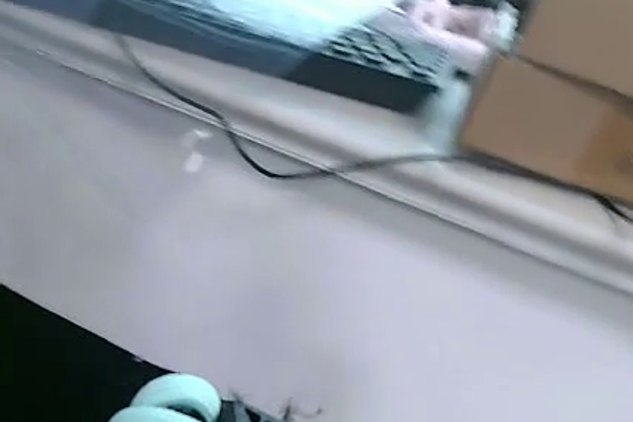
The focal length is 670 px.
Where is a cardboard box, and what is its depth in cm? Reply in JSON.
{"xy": [565, 129], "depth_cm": 29.4}
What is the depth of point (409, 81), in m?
0.35
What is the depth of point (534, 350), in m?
0.37
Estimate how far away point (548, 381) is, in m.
0.38
